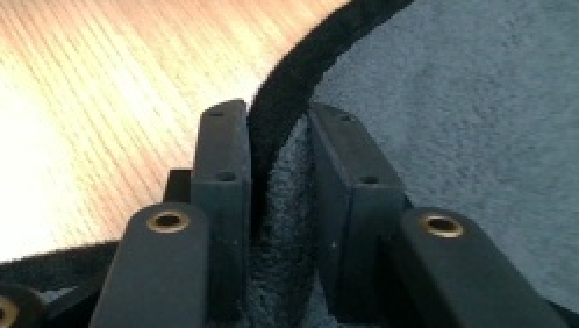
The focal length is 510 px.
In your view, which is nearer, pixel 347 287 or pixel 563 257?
pixel 347 287

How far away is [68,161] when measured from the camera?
0.113 metres

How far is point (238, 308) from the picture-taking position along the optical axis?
0.080 metres

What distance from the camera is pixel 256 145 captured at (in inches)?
3.83

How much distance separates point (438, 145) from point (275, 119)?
0.111 ft

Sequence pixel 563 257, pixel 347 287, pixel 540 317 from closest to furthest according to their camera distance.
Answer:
pixel 540 317, pixel 347 287, pixel 563 257

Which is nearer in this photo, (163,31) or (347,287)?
(347,287)

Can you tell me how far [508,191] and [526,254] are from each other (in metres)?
0.012

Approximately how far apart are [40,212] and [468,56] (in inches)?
4.19

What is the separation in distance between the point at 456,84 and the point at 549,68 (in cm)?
2.9

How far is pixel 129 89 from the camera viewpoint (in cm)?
12.4

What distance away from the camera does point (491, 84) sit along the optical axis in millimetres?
122

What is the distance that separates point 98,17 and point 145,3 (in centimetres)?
1.3

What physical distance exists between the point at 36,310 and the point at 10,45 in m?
0.092

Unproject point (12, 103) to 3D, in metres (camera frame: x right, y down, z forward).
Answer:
(-0.067, -0.015, 0.116)

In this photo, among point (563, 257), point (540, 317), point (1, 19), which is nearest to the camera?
point (540, 317)

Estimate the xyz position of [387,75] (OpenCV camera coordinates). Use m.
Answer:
(0.022, -0.020, 0.117)

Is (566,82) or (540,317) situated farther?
(566,82)

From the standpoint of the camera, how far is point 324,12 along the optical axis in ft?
0.474

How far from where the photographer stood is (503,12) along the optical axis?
0.458 ft

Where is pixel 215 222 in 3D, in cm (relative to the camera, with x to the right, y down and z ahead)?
(-1.1, 0.9, 7.6)

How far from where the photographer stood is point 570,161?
11.3cm

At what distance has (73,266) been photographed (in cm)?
8.9
